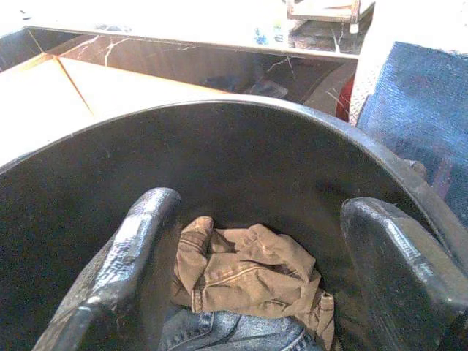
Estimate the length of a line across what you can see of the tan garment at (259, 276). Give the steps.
Physical size ≈ 7.3 cm
Opposite edges: (249, 314), (272, 232)
Size in pixels = √((272 − 249)² + (314 − 232)²) = 85 px
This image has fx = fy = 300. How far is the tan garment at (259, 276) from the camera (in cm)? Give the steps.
Distance from the camera = focal length × physical size ÷ size in pixels = 300 × 7.3 ÷ 85 = 25.8 cm
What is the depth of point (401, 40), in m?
0.26
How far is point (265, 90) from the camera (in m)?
0.51
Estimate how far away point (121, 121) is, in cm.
24.4
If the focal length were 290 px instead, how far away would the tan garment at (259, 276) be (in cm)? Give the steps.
Distance from the camera = focal length × physical size ÷ size in pixels = 290 × 7.3 ÷ 85 = 24.9 cm
